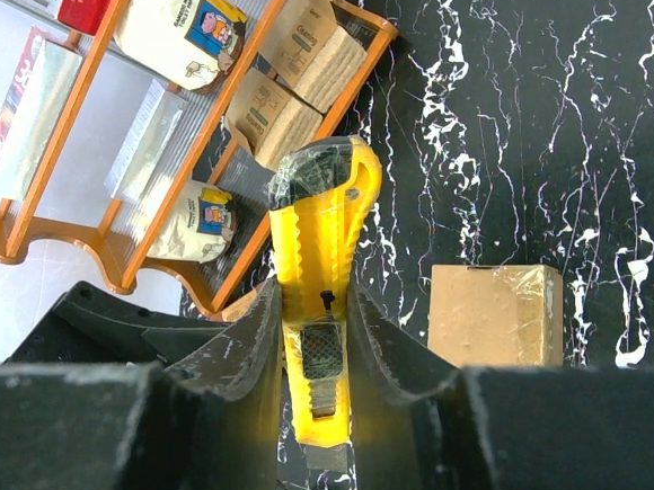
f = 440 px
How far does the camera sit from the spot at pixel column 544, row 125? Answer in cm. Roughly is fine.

approximately 44 cm

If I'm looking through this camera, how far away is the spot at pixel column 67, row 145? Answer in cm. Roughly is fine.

approximately 70 cm

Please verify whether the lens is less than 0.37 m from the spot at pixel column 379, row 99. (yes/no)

no

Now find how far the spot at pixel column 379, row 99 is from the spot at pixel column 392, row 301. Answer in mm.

approximately 264 mm

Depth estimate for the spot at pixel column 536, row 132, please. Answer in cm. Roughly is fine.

approximately 44 cm

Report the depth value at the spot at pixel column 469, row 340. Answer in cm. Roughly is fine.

approximately 39 cm

